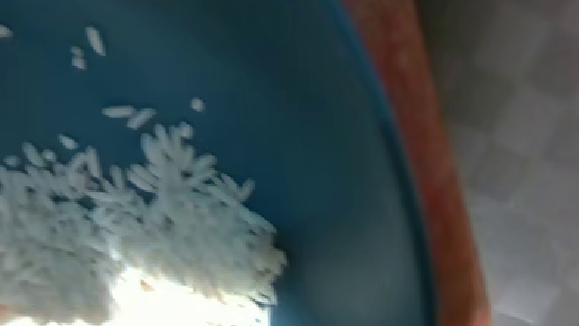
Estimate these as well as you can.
[request] Find the distance between pixel column 299, row 189 and the camera. Answer in inches. Roughly is fine.
[reply] 4
[request] camera to pixel column 333, row 55 distance pls
Answer in inches. Roughly is fine.
[reply] 3
[request] Pixel column 237, row 317 is how far from the camera (inches)? Roughly is fine.
[reply] 4
[request] What's the z-distance of pixel column 232, row 28 from the camera (inches)? Roughly is fine.
[reply] 3
[request] how far away is pixel column 15, row 118 from the camera in this shot
Answer in inches. Roughly is fine.
[reply] 4
[request] Say the depth of pixel column 535, row 47. Answer in inches. Roughly is fine.
[reply] 4
[request] Depth of pixel column 327, row 102 from the viewer (inches)? Roughly is fine.
[reply] 3
